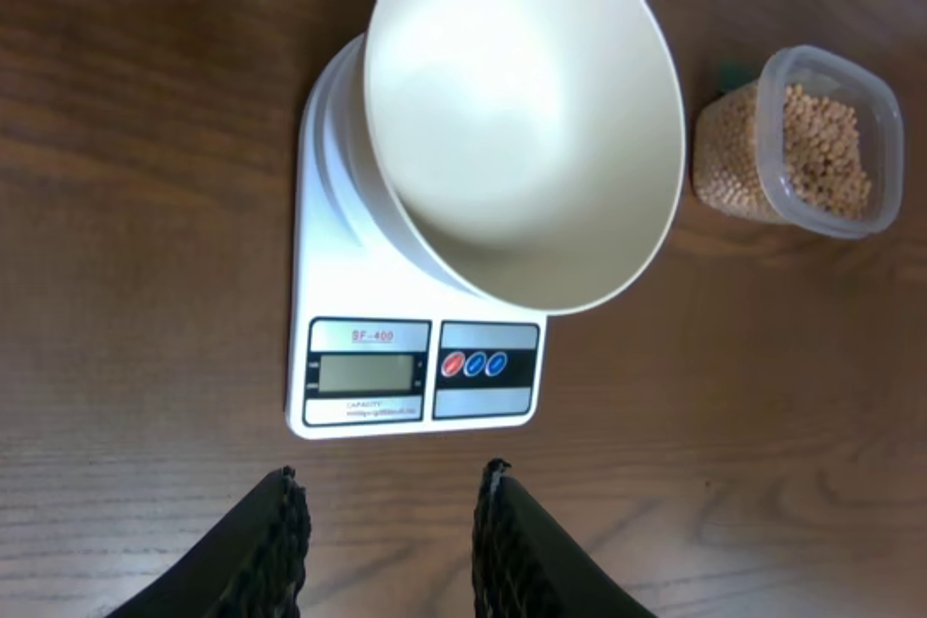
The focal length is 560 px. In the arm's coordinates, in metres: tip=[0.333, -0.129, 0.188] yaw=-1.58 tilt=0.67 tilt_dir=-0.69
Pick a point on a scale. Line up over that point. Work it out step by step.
Scale: pixel (418, 368)
Going straight down, the gripper lands at: (209, 393)
Gap right in the picture ≈ 0.105 m
Gap up in the picture ≈ 0.012 m
Picture right, in the arm's axes = (cos(yaw), sin(yaw)) = (cos(-1.58), sin(-1.58)) = (-0.009, -1.000)
Picture up, in the arm's axes = (-sin(yaw), cos(yaw)) = (1.000, -0.009)
Move = gap right × picture right + gap up × picture up = 0.105 × (-0.009, -1.000) + 0.012 × (1.000, -0.009) = (0.011, -0.105) m
Goal = tip + move = (0.333, -0.129) + (0.011, -0.105) = (0.344, -0.234) m
Distance to move = √(0.011² + (-0.105)²) = 0.106 m
Lined up already (within 0.02 m)? 0.106 ≥ 0.02, so no
